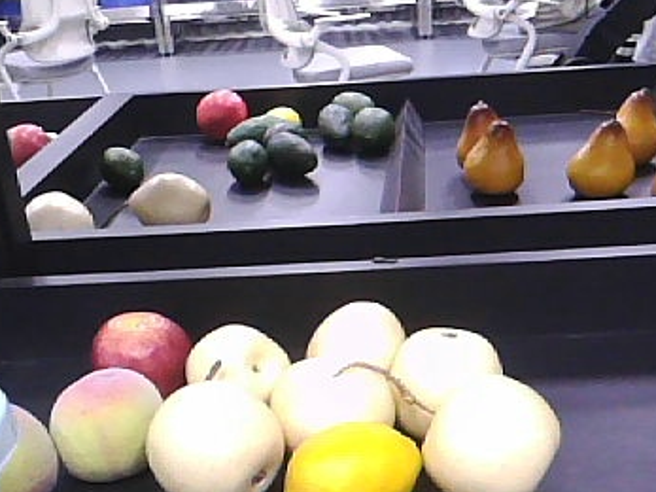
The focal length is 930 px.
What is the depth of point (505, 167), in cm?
112.9
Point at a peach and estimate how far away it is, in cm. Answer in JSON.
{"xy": [101, 415], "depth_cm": 61.7}
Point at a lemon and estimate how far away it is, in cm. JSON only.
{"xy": [354, 472], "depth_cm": 54.3}
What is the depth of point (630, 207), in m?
0.870
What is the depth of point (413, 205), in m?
1.085
